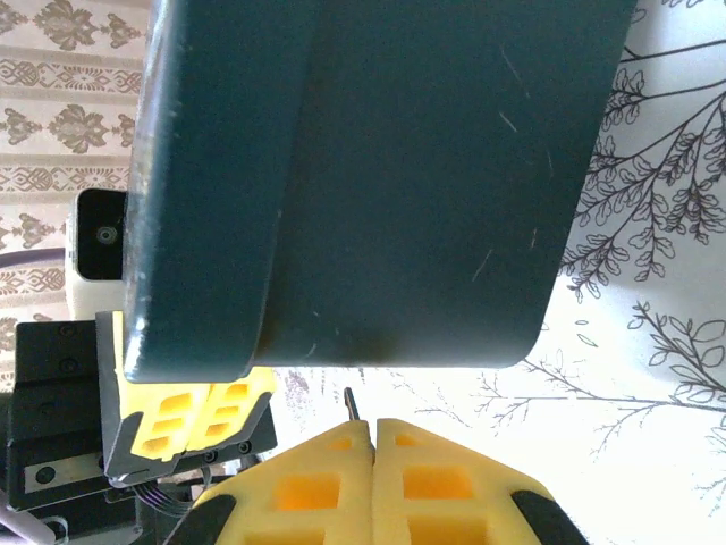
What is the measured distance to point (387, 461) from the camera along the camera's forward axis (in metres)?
0.072

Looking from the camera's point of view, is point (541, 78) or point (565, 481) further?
point (565, 481)

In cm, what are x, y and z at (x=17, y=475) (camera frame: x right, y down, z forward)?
(-12.6, 7.3, 15.9)

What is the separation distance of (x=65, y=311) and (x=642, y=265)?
0.740 meters

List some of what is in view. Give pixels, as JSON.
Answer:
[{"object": "key", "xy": [351, 401]}]

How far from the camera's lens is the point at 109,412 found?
0.147 m

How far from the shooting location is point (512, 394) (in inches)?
5.25

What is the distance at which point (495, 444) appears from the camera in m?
0.142

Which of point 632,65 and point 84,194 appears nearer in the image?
point 632,65

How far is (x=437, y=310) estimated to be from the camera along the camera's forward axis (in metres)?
0.078

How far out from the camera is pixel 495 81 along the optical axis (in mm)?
68

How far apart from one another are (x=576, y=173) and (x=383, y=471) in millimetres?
63

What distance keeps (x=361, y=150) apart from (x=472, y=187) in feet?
0.069

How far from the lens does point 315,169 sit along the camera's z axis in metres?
0.060

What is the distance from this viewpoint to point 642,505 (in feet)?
0.328

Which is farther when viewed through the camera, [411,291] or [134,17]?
[134,17]

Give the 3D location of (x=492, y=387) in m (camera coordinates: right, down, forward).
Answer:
(0.040, 0.037, 0.141)

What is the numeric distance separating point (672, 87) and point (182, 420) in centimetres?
16.2
